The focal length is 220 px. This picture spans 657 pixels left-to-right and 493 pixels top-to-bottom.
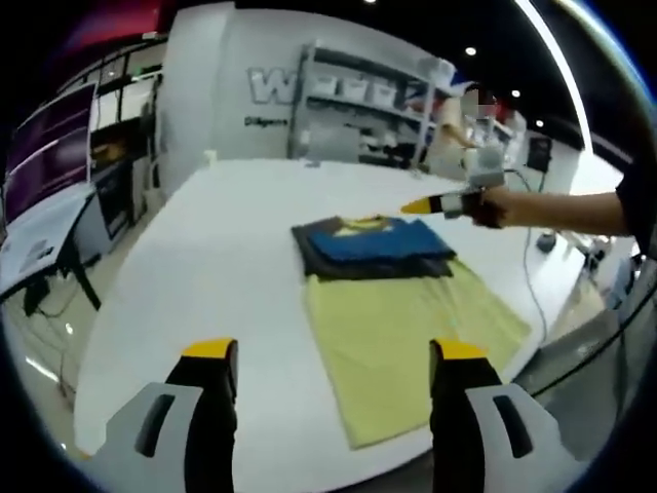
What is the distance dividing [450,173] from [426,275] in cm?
152.1

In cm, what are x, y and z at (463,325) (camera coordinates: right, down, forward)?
(20.2, 12.1, 27.9)

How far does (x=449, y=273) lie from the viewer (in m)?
0.39

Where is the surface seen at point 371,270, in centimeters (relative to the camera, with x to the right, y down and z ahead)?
(6.4, 4.0, 36.3)

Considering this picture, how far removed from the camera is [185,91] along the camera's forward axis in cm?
148.5

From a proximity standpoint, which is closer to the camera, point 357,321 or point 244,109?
point 357,321

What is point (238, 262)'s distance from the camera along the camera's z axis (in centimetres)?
33.6

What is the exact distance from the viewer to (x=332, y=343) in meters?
0.24

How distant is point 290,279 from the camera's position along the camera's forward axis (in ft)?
1.05

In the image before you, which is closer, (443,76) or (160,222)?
(160,222)

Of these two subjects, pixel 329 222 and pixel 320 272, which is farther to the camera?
pixel 329 222

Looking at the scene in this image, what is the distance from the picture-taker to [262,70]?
6.157 feet

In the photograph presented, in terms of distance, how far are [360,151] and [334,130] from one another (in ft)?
1.76

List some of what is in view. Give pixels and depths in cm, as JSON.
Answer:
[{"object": "garment", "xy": [375, 247], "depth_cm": 41.4}, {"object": "white table", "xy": [205, 257], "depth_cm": 33.1}, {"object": "yellow template", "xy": [404, 340], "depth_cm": 25.0}]

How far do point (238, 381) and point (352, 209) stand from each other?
0.51 meters

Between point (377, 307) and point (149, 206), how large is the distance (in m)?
2.73

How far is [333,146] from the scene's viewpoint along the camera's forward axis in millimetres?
1870

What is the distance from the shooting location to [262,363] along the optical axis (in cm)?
20.2
